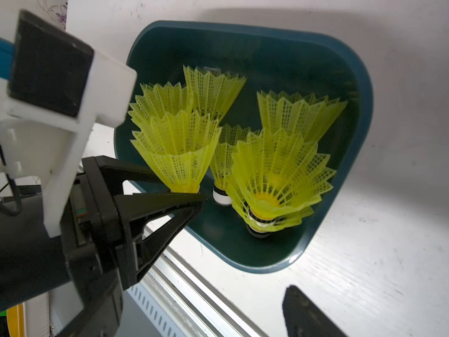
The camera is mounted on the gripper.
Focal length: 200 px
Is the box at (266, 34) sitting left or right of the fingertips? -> Right
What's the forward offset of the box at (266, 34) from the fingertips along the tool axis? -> Roughly 10.6 cm
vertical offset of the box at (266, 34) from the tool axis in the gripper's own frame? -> Up: 10.9 cm
